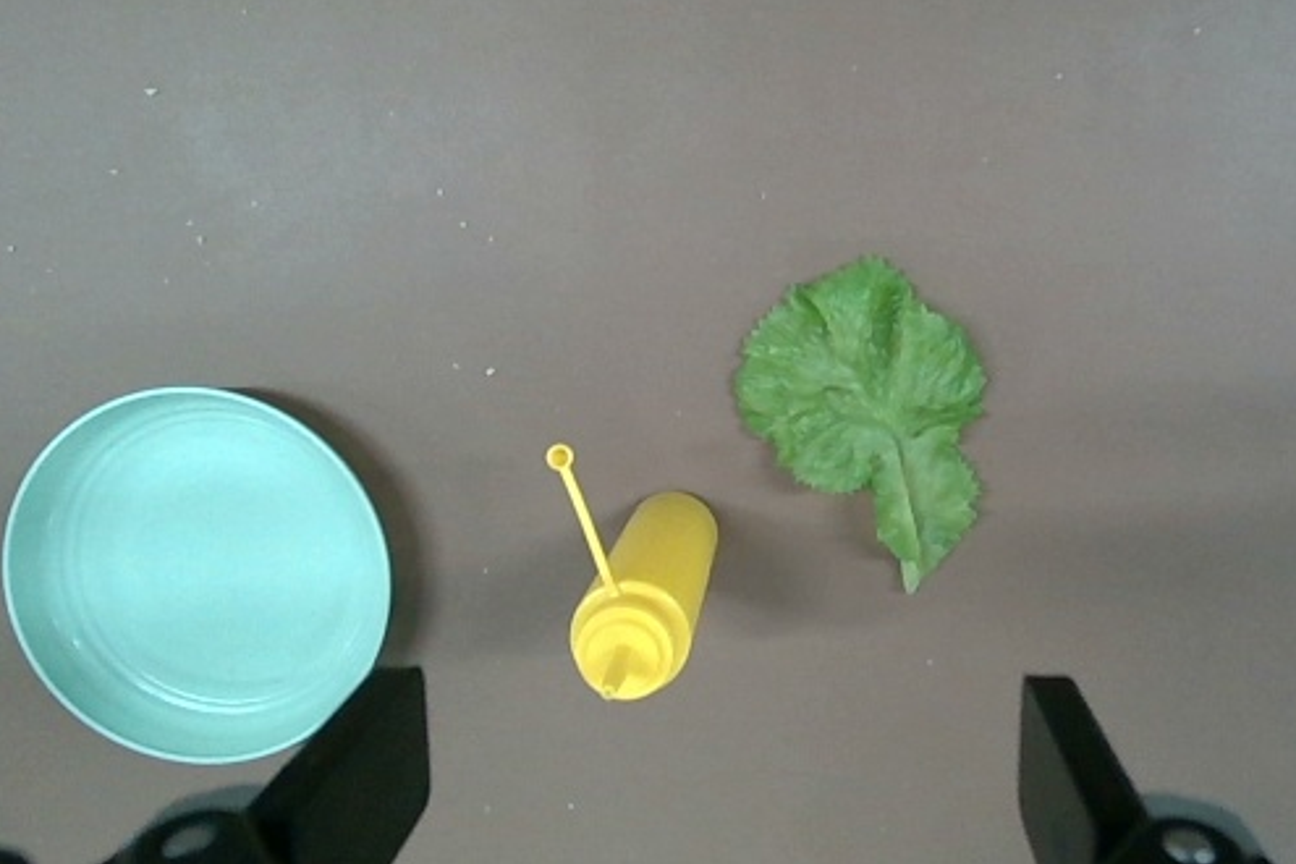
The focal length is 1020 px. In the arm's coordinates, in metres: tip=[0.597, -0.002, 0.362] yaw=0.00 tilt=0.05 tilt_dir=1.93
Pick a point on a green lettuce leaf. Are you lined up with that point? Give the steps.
Green lettuce leaf: pixel (862, 401)
Where the gripper would land: (786, 400)
Gap right in the picture ≈ 0.039 m
Gap up in the picture ≈ -0.001 m
Picture right, in the arm's axes = (cos(yaw), sin(yaw)) = (cos(0.00), sin(0.00)) = (1.000, 0.000)
Picture up, in the arm's axes = (-sin(yaw), cos(yaw)) = (0.000, 1.000)
Move = gap right × picture right + gap up × picture up = 0.039 × (1.000, 0.000) + (-0.001) × (0.000, 1.000) = (0.039, -0.001) m
Target = tip + move = (0.597, -0.002) + (0.039, -0.001) = (0.636, -0.003) m
Length of the move = √(0.039² + (-0.001)²) = 0.039 m
Lined up (within 0.02 m)? 0.039 ≥ 0.02, so no
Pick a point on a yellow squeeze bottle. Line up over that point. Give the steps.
Yellow squeeze bottle: pixel (645, 598)
Where the gripper would land: (786, 400)
Gap right in the picture ≈ -0.054 m
Gap up in the picture ≈ -0.060 m
Picture right, in the arm's axes = (cos(yaw), sin(yaw)) = (cos(0.00), sin(0.00)) = (1.000, 0.000)
Picture up, in the arm's axes = (-sin(yaw), cos(yaw)) = (0.000, 1.000)
Move = gap right × picture right + gap up × picture up = -0.054 × (1.000, 0.000) + (-0.060) × (0.000, 1.000) = (-0.054, -0.060) m
Target = tip + move = (0.597, -0.002) + (-0.054, -0.060) = (0.543, -0.062) m
Length of the move = √((-0.054)² + (-0.060)²) = 0.081 m
Lined up to begin with (within 0.02 m)? 0.081 ≥ 0.02, so no
